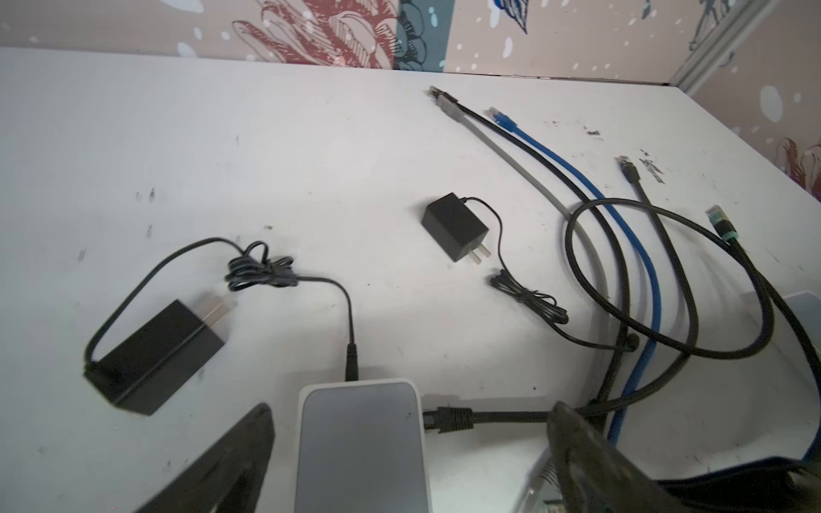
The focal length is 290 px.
Question: will need to grip the plug @ (x=146, y=367), how wide is it
Answer: ~3.9 cm

